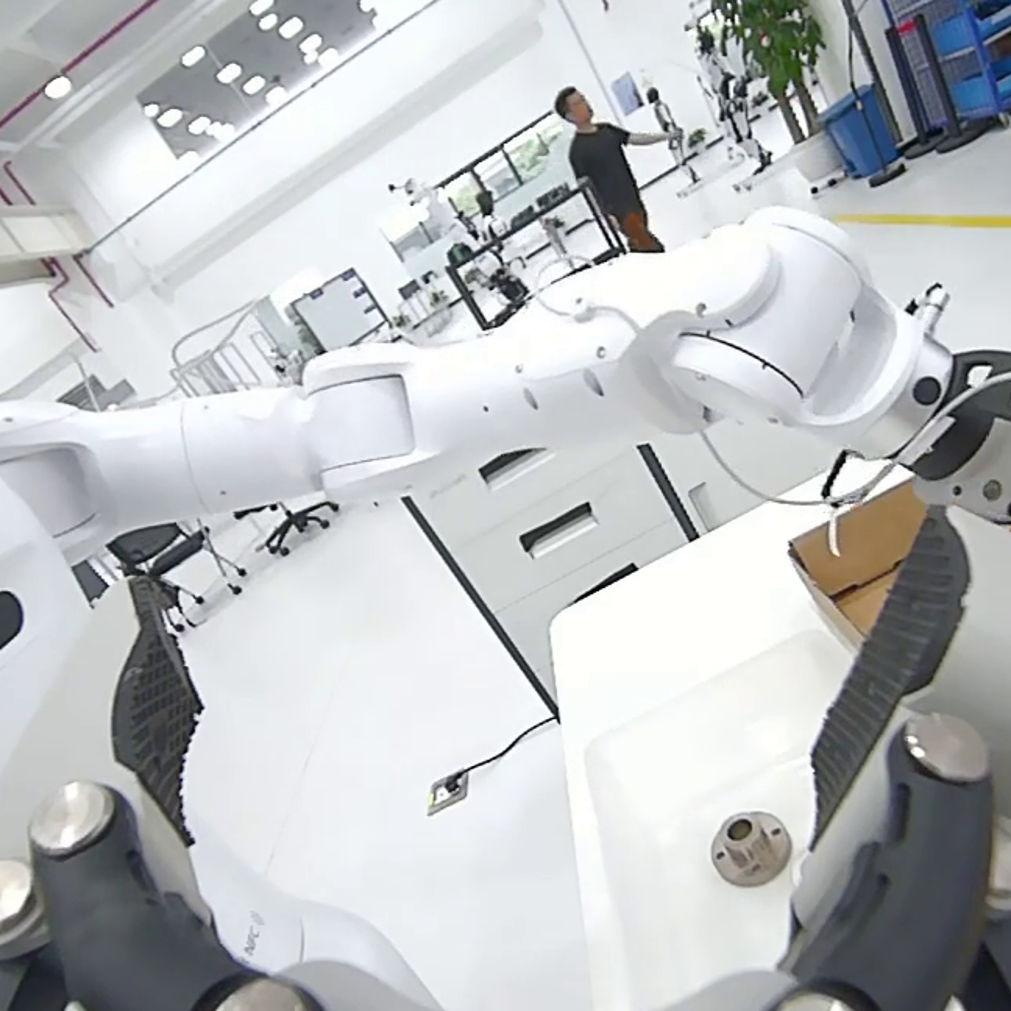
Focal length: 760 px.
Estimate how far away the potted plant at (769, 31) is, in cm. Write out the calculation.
True size ≈ 44.4 cm
Opposite edges: (741, 49), (808, 7)
Size in pixels = √((808 − 741)² + (49 − 7)²) = 79 px
Depth = focal length × true size / size in pixels = 760 × 44.4 / 79 = 427.1 cm
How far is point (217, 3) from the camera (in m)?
5.643
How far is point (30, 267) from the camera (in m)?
6.048
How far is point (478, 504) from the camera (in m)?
1.146
